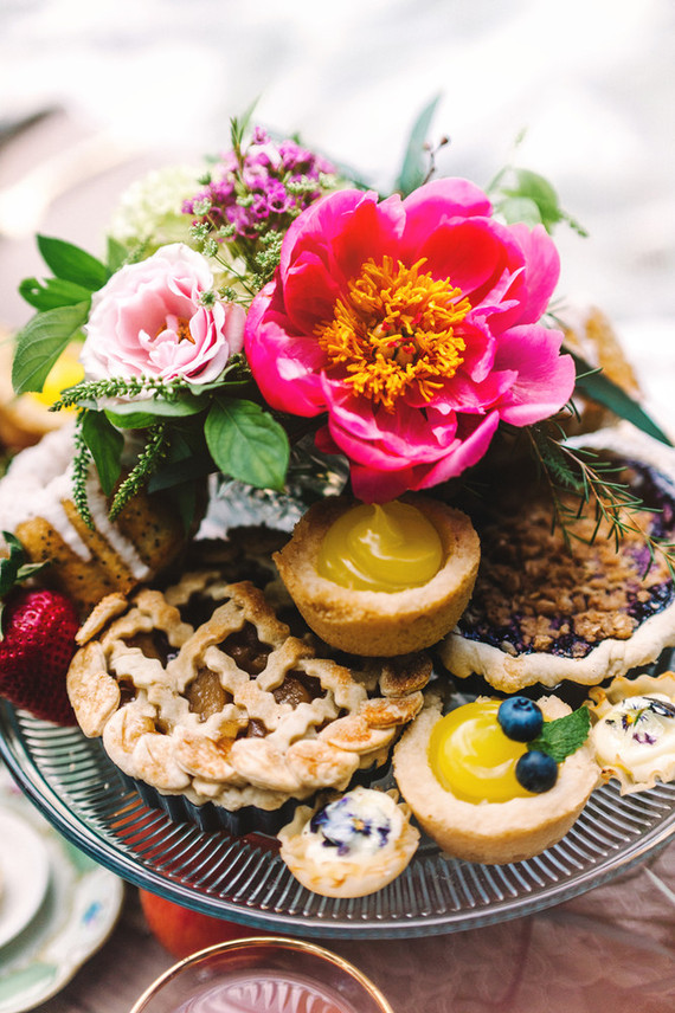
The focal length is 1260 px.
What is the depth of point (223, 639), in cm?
44.5
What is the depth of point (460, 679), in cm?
45.0
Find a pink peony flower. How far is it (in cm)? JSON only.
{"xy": [409, 333], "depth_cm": 40.5}
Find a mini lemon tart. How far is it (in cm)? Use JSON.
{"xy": [381, 572], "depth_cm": 41.4}
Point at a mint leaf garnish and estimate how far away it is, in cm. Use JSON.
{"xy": [564, 734], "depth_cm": 40.7}
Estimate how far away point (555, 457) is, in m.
0.446
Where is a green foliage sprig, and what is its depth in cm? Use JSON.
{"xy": [141, 468], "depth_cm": 41.9}
